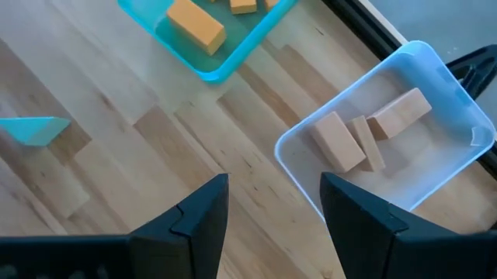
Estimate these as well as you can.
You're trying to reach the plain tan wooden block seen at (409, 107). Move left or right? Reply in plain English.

Right.

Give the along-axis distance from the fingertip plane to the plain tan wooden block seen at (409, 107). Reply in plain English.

About 172 mm.

